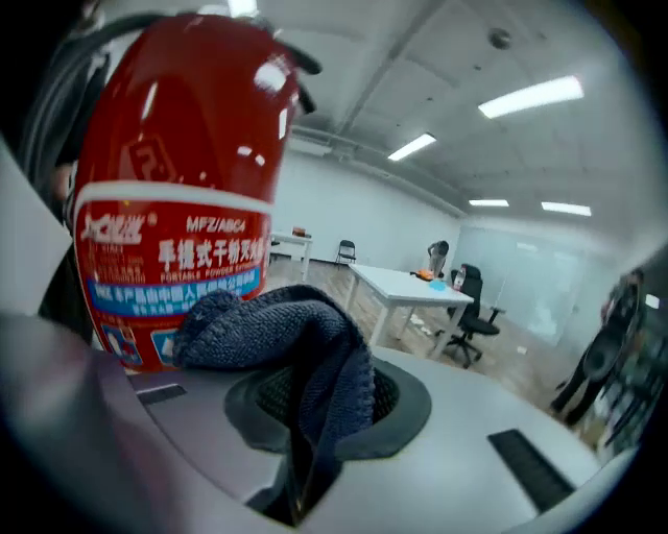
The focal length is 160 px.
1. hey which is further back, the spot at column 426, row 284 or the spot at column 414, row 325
the spot at column 414, row 325
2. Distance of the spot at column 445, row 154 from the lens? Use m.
3.13m
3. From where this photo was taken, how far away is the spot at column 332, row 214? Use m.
4.29m
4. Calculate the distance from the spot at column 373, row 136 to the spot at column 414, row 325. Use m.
4.51m
